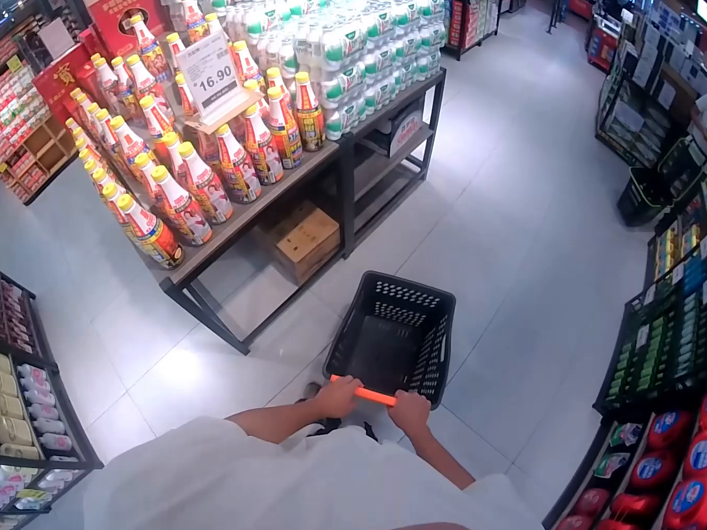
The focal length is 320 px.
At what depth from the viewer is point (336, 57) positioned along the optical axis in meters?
0.790

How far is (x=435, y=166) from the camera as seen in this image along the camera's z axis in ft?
6.838

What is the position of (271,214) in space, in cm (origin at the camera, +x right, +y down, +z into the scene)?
(-40.4, -25.5, 156.0)

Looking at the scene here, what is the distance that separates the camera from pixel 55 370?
1.397 m

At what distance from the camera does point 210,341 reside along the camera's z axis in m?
1.602

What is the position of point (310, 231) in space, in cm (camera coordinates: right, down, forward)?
(-20.4, -16.3, 153.5)

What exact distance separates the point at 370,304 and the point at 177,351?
1.096 meters

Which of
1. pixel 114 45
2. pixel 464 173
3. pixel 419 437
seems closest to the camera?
pixel 419 437

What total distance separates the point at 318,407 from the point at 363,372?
82.7 centimetres

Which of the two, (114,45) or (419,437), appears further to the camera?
(114,45)

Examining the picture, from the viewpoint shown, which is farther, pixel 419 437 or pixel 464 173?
pixel 464 173

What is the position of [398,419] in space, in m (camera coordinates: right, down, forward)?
(0.114, 0.348, 0.672)

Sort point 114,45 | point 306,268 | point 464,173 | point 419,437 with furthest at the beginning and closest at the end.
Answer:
point 464,173 > point 306,268 > point 114,45 > point 419,437

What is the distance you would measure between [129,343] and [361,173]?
1715mm

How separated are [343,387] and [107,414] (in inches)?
64.70

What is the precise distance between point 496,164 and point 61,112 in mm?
2757

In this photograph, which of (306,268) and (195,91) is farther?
(306,268)

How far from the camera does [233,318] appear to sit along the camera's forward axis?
162.7 centimetres

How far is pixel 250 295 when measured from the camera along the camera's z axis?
1697 mm

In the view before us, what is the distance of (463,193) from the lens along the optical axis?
1962mm

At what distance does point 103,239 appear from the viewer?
187.1cm

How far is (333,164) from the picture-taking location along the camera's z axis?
129.9 centimetres

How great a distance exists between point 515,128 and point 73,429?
3.854 metres
